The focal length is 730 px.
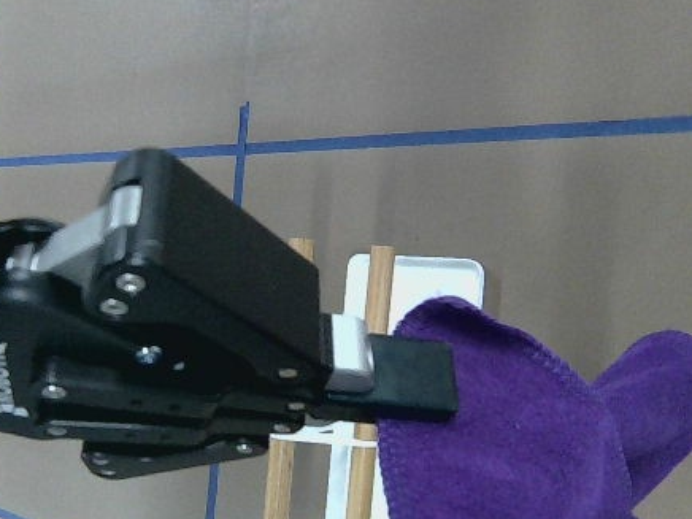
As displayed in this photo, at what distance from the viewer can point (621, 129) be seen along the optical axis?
0.49 metres

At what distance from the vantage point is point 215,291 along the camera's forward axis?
0.15 meters

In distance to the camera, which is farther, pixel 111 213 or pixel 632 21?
pixel 632 21

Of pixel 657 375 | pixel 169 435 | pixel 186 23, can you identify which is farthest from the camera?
pixel 186 23

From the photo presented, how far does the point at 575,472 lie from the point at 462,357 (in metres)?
0.05

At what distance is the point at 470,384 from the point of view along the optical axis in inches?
8.45

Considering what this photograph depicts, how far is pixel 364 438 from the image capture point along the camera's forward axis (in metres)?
0.45

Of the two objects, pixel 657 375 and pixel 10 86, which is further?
pixel 10 86

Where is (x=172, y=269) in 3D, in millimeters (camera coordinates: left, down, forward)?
(34, 2, 140)

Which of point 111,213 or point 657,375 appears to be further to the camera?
point 657,375

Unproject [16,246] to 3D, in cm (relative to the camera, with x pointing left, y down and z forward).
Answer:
(7.1, -0.3, 15.3)

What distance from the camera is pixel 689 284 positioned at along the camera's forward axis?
45.7 cm

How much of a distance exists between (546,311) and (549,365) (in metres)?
0.28

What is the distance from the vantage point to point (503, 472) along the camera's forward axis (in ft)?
0.66

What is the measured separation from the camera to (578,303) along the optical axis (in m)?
0.49

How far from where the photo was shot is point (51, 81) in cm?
79.7

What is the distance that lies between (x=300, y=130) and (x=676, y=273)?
306mm

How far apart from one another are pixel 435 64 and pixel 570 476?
0.40 m

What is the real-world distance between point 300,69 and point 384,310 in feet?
0.86

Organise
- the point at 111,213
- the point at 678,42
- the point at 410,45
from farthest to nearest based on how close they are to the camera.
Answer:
the point at 410,45
the point at 678,42
the point at 111,213

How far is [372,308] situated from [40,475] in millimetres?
504

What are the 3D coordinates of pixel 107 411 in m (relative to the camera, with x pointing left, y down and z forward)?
(0.058, 0.037, 0.172)

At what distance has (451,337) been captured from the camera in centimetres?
22.5
